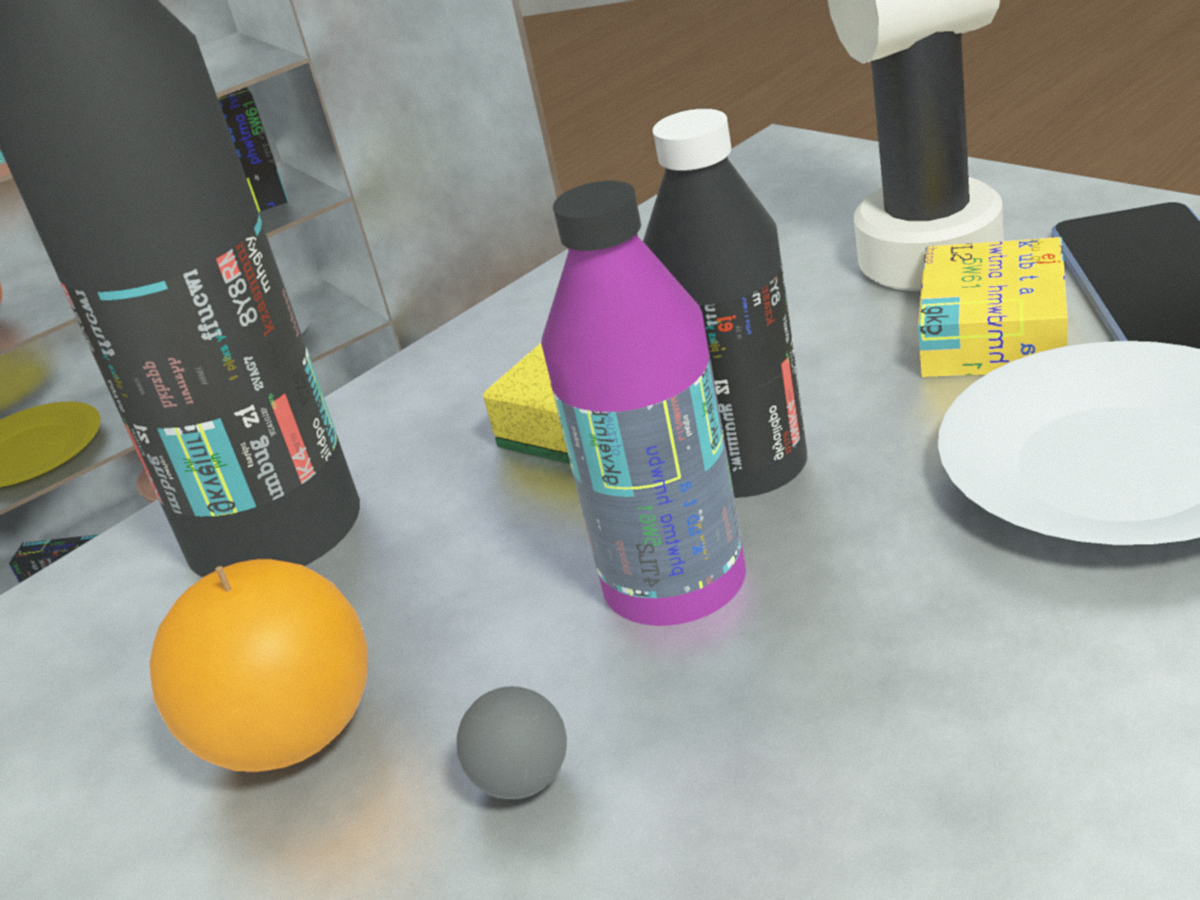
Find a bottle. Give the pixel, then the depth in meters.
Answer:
(731,296), 0.584 meters

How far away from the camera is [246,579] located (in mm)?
531

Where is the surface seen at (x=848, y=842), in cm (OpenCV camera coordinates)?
(8.2, 13.0, 47.1)

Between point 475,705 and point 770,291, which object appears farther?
point 770,291

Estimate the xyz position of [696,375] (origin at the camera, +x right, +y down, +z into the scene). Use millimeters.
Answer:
(36, -28, 527)

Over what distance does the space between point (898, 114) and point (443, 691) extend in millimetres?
375

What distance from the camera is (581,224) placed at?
0.50m

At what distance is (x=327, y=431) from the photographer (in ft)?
2.17

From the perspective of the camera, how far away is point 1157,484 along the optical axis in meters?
0.59

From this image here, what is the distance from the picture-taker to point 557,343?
0.52 meters

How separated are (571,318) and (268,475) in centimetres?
19.0

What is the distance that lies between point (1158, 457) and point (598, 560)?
0.791 ft

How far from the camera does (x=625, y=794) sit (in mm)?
507

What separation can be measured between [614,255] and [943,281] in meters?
0.26

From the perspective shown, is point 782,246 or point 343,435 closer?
point 343,435

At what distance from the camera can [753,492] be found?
63.8 cm

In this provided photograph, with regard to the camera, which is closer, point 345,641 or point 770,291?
point 345,641

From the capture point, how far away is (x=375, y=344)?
212.5 cm
